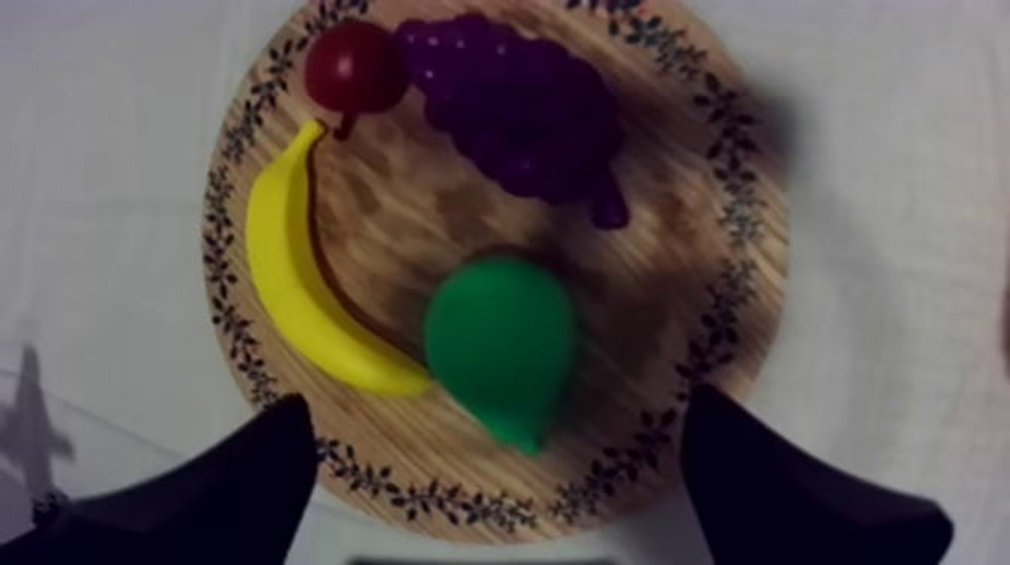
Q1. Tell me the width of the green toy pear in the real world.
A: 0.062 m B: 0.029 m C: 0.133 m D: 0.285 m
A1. A

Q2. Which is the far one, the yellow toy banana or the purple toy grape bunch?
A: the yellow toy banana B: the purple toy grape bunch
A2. A

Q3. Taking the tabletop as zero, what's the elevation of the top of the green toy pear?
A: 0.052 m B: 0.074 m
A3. A

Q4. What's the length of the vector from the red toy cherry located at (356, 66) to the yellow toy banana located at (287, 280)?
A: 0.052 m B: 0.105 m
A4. B

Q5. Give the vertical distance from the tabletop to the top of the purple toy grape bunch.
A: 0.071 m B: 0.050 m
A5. B

